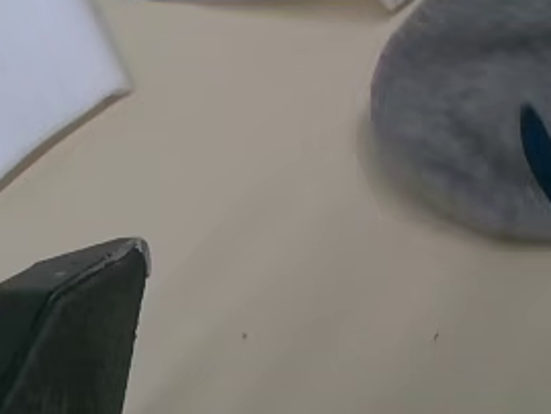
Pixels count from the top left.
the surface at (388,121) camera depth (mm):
191
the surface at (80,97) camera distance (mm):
221
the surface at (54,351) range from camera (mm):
74
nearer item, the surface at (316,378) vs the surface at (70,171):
surface at (316,378)
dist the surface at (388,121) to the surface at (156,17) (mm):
91
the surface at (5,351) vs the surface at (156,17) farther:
surface at (156,17)
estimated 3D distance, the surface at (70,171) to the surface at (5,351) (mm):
150
